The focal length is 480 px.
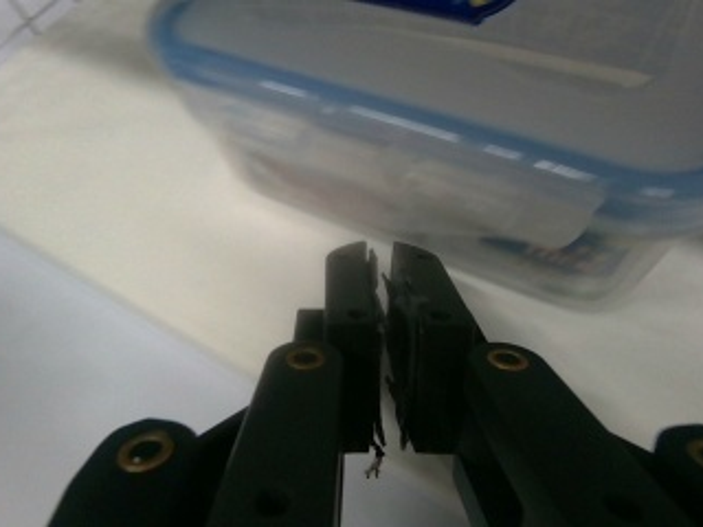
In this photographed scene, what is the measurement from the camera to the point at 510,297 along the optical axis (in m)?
0.118

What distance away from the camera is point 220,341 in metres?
0.120

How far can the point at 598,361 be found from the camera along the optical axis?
10.8 cm

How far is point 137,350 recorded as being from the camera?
0.448ft

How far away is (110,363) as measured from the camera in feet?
0.444

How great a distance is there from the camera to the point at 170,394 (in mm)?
129

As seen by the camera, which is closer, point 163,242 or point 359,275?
point 359,275

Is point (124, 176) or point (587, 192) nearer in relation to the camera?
point (587, 192)

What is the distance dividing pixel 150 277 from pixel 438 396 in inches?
3.65

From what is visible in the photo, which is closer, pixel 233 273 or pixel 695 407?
pixel 695 407

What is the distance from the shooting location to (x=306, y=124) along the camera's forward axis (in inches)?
3.70

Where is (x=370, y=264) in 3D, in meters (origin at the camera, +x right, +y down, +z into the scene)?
(0.004, 0.000, 0.095)

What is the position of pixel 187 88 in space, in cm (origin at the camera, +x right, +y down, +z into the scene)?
(-3.7, -3.9, 10.5)

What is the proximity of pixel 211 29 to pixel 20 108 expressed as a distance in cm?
12.3

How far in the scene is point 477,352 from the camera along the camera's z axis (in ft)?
0.239

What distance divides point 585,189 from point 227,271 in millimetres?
91

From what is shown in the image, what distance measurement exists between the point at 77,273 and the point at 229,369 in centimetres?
5.5
